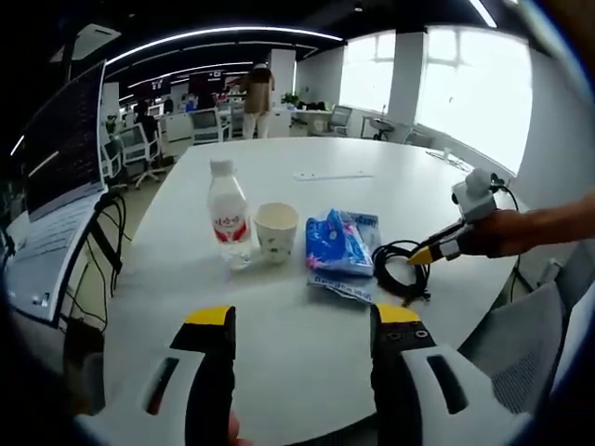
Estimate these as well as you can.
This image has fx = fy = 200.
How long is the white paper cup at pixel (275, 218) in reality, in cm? about 9.6 cm
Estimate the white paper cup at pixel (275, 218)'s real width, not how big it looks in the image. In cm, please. about 5.5 cm
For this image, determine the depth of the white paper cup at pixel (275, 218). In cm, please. about 30.7 cm
